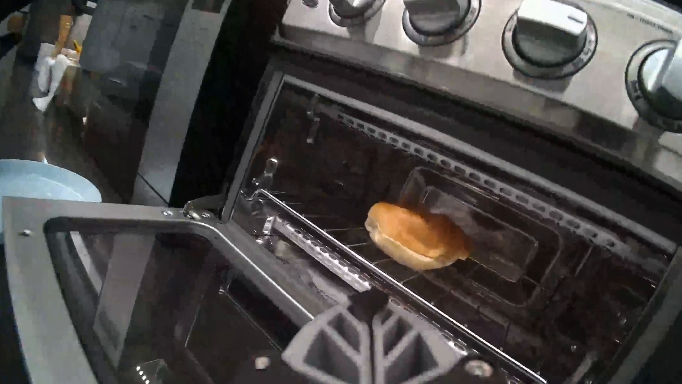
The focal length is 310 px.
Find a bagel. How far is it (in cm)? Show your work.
Location: (414, 237)
Edges: (365, 228), (470, 252)
Size in pixels = √((470 - 365)² + (252 - 228)²) = 108 px
Physical size ≈ 9.5 cm
Depth = focal length × physical size / size in pixels = 310 × 9.5 / 108 = 27.3 cm
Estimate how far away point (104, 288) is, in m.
0.157
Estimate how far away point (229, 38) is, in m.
0.271
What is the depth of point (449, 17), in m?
0.171
